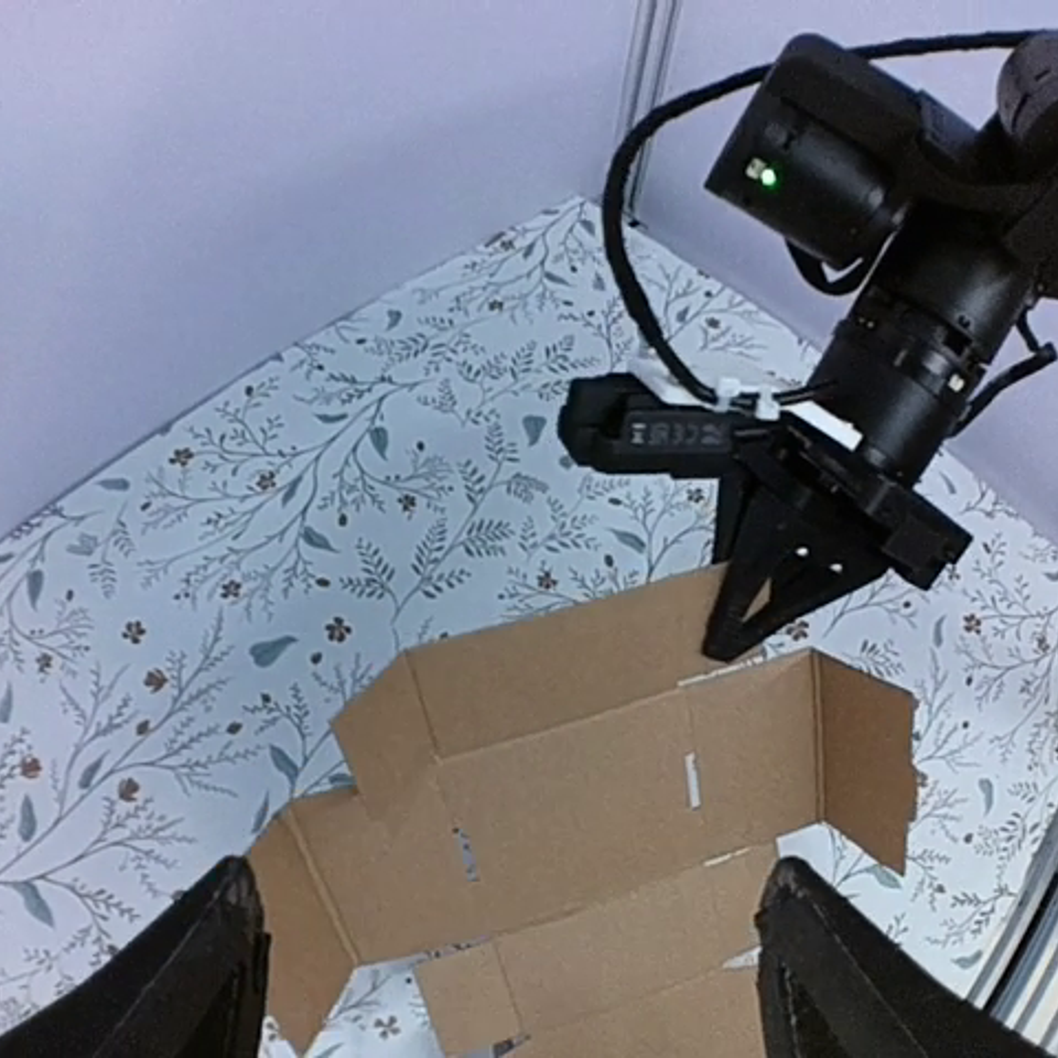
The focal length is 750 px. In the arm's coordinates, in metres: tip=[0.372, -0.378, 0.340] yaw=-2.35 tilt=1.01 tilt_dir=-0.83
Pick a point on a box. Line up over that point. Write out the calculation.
Box: pixel (571, 805)
Going straight down, the gripper lands at: (459, 936)
Offset right in the image ≈ 0.046 m
Offset up in the image ≈ 0.056 m
Image right, in the arm's axes = (cos(yaw), sin(yaw)) = (cos(-2.35), sin(-2.35)) = (-0.703, -0.711)
Image up, in the arm's axes = (-sin(yaw), cos(yaw)) = (0.711, -0.703)
Move = offset right × image right + offset up × image up = 0.046 × (-0.703, -0.711) + 0.056 × (0.711, -0.703) = (0.007, -0.072) m
Goal = tip + move = (0.372, -0.378) + (0.007, -0.072) = (0.379, -0.450) m
Distance to move = √(0.007² + (-0.072)²) = 0.072 m
Already lined up (within 0.02 m)? 0.072 ≥ 0.02, so no
